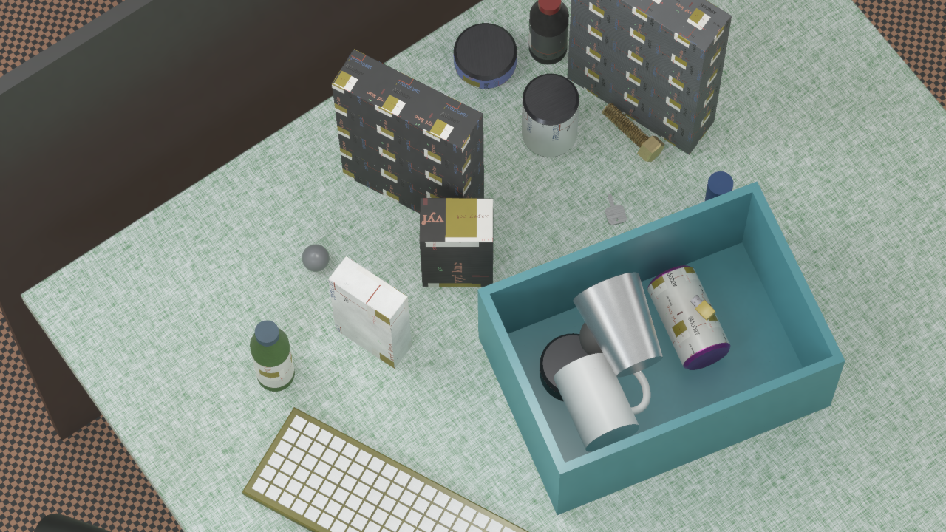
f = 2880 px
In this image, the depth of point (644, 165) is roughly 3.81 metres.
Going straight from point (914, 337) to the box @ (370, 312) covers 0.71 metres.
From where the picture was taken, the key @ (615, 213) is about 3.78 metres away.
The distance between the lens and point (914, 337) is 3.72 metres.
From the viewpoint of this photo, the mug @ (599, 401) is 3.57 metres away.
The depth at the can @ (684, 318) is 3.66 metres.
The z-distance from the camera to the box @ (370, 312) is 3.56 metres.
